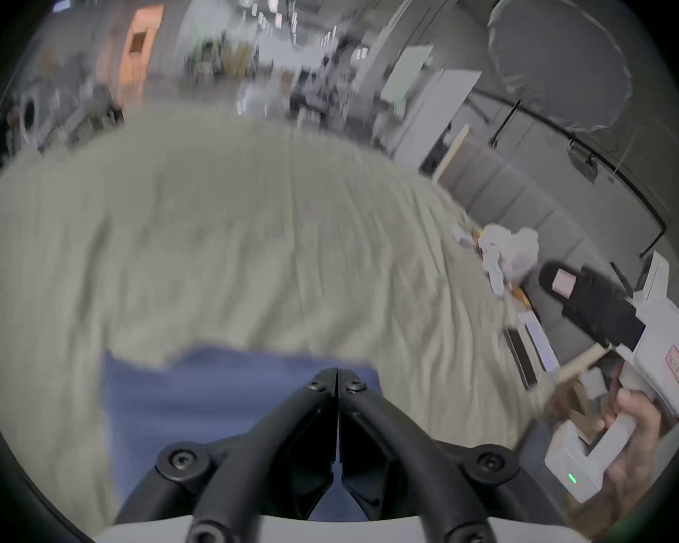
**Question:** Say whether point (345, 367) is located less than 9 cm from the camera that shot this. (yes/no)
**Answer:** No

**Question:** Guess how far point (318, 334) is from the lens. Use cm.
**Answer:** 23.7 cm

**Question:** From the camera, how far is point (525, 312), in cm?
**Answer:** 55.6 cm

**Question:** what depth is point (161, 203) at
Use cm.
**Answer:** 25.2 cm

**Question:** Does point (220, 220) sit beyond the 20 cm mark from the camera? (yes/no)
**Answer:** Yes

